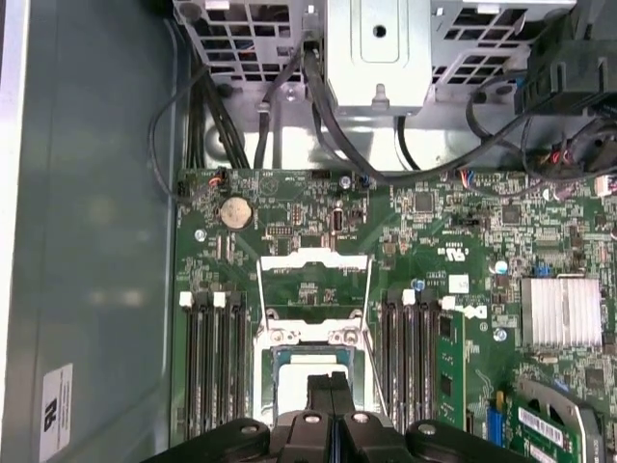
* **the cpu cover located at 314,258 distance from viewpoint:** 247 mm
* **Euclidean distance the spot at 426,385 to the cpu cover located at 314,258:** 106 mm
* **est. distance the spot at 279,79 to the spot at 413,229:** 132 mm
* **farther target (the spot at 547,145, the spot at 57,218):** The spot at 547,145
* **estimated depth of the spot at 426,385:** 239 mm
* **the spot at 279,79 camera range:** 252 mm
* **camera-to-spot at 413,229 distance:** 251 mm
